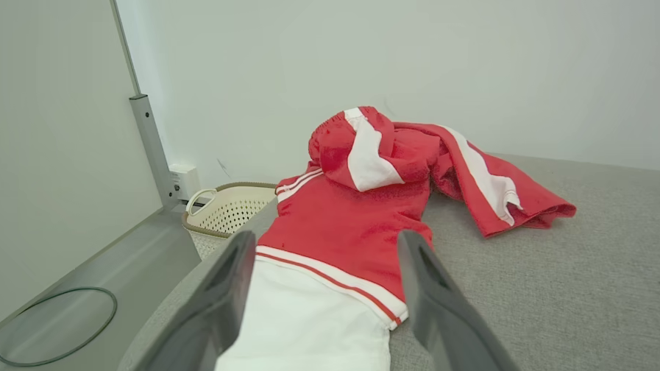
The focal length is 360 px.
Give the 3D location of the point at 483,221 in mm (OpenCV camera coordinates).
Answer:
(126, 30, 296)

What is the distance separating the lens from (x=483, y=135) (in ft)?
2.176

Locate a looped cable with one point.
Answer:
(49, 327)

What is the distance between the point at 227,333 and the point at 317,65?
0.710m

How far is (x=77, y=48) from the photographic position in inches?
28.64

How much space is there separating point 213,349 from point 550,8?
2.222 ft

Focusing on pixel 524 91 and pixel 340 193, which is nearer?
pixel 340 193

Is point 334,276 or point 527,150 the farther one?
point 527,150

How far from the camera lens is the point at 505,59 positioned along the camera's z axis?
23.92 inches

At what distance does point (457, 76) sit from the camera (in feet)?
2.119

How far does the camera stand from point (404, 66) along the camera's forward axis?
67.2 cm

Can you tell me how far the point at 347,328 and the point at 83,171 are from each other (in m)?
0.764

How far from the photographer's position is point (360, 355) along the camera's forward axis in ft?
0.697

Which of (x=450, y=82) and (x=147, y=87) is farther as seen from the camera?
(x=147, y=87)

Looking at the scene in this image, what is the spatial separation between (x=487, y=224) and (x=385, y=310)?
12.5cm

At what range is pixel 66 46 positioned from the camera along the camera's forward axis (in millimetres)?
707

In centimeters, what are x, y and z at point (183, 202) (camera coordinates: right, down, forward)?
(-42.2, 5.0, 99.9)

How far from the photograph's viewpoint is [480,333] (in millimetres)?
69
